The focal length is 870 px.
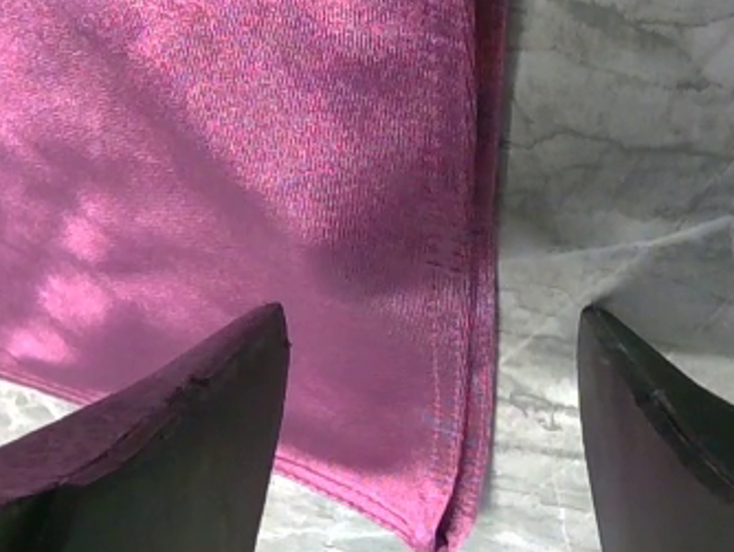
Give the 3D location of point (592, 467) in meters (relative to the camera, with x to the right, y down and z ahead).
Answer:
(0.035, 0.030, 0.133)

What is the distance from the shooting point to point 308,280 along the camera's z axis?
0.165 metres

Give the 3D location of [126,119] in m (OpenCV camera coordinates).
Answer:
(-0.040, -0.027, 0.150)

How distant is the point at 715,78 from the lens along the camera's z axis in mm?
101

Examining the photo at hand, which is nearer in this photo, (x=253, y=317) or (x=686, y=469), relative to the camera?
(x=686, y=469)

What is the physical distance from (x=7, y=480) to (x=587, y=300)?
3.69 inches

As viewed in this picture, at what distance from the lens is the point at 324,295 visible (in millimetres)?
167

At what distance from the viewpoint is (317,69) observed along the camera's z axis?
0.403 feet

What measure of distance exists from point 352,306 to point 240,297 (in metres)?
0.028

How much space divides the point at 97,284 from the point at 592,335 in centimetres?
11.7

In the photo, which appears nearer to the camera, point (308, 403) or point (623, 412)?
point (623, 412)

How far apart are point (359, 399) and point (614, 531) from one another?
0.285 ft

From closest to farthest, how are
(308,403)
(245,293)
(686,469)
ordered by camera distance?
(686,469) < (245,293) < (308,403)

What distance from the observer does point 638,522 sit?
0.322ft

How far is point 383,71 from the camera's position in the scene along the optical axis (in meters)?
0.118

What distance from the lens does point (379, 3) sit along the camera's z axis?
109 millimetres

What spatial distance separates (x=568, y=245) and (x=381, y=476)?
0.102m

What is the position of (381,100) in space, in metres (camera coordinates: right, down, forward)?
(0.002, -0.025, 0.122)

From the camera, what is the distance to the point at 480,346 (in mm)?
161

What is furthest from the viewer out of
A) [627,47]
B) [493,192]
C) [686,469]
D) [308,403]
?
[308,403]

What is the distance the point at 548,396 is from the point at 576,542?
0.065 meters

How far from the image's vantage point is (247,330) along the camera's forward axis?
13.5 centimetres

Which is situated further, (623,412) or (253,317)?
(253,317)
